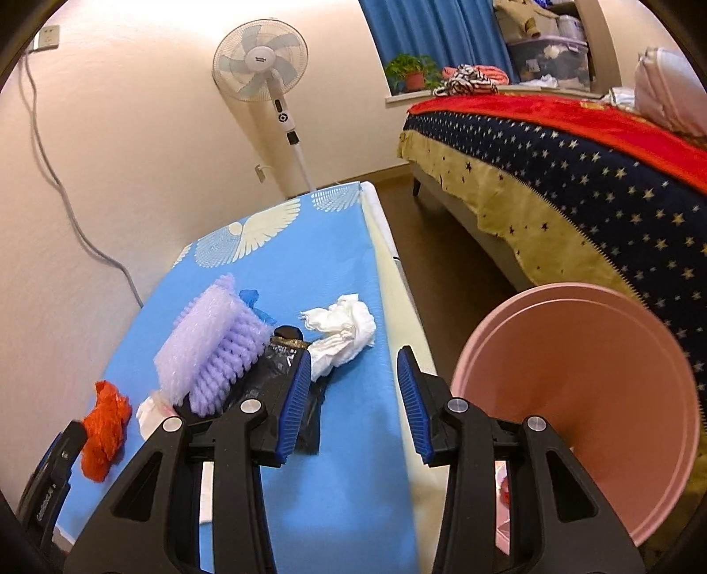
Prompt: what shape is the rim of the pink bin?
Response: round

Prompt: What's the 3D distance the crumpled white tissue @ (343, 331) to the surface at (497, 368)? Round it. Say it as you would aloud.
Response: sixteen centimetres

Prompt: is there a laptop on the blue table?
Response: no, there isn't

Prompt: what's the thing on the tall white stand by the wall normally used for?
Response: blowing air to cool people

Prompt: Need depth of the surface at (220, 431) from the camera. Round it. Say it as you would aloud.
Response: six centimetres

